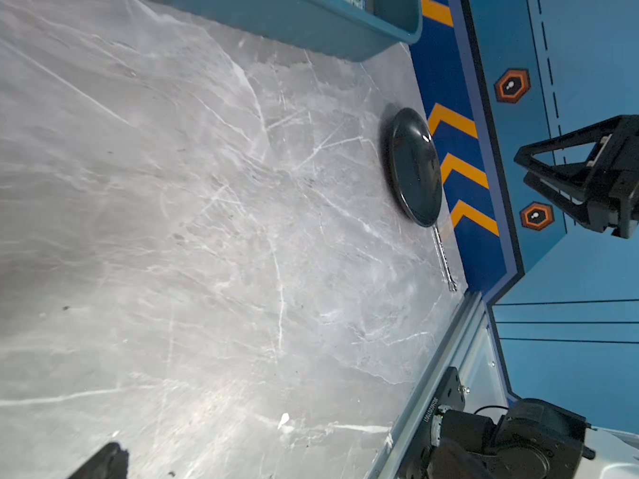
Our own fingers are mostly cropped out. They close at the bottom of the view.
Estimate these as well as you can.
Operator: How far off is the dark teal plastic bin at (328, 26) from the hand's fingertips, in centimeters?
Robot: 29.8 centimeters
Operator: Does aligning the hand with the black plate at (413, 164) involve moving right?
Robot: Yes
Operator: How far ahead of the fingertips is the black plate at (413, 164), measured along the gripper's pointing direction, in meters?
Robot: 0.404 meters
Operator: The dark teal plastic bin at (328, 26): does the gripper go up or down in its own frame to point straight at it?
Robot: Up
